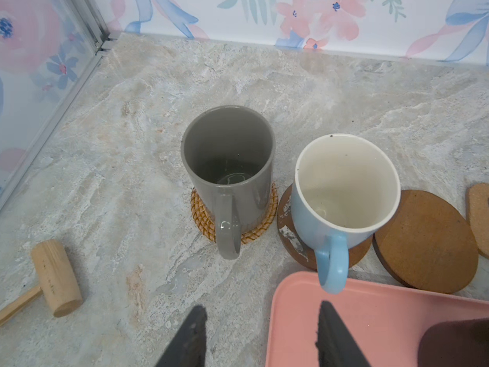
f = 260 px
Input: Align with the brown round coaster at [288, 236]: left or right?
Output: With the gripper as reference, the brown round coaster at [288, 236] sits to the right.
Input: Is the gripper going to be short of the rattan coaster at [253, 232] even after moving 250 millimetres in the direction it points? Write 1 for yes and 0 for no.
Output: 0
Input: how much left or right till im lined up with the rattan coaster at [253, 232]
Output: Compared with the fingertips, the rattan coaster at [253, 232] sits off to the side by 2 millimetres left.
Input: How much approach distance remains between the fingertips and the brown round coaster at [288, 236]?
Output: The forward offset of the brown round coaster at [288, 236] from the gripper's fingertips along the approach axis is 166 millimetres.
